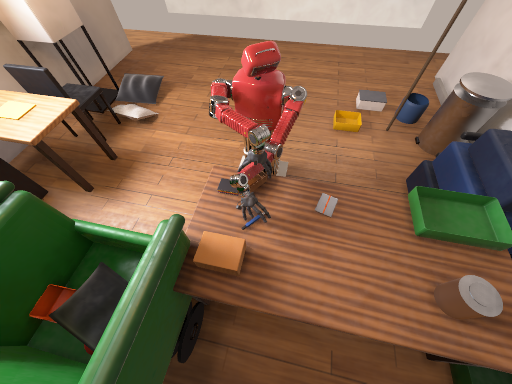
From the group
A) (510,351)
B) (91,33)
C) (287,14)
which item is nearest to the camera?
(510,351)

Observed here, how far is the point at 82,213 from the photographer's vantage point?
212.3cm

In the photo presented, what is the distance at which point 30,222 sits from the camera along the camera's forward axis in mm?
1158

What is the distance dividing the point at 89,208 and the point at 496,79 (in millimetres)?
3918

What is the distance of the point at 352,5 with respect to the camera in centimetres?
418.5

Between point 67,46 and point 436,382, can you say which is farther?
point 67,46

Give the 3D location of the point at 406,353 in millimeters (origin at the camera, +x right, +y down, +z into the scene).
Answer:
(1004, 1078, 1479)

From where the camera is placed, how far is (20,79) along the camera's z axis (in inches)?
80.91

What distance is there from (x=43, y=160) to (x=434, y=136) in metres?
4.300

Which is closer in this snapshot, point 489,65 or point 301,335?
point 301,335

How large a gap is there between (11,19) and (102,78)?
4.342 ft

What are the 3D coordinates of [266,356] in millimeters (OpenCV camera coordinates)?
(70, 1102, 1484)

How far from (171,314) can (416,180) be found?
7.376 feet

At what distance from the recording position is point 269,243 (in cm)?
119.3

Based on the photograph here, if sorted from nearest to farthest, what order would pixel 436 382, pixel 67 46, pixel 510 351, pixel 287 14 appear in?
pixel 510 351 < pixel 436 382 < pixel 67 46 < pixel 287 14

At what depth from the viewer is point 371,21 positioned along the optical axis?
4.318m

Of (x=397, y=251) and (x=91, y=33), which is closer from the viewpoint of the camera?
(x=397, y=251)

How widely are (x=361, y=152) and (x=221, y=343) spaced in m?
2.275

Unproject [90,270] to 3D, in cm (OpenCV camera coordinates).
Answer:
(-109.6, 52.0, 146.7)

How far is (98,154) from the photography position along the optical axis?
2.553 meters

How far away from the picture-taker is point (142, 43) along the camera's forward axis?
411.4 cm

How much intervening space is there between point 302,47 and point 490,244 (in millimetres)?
3979

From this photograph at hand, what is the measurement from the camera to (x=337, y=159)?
8.008ft
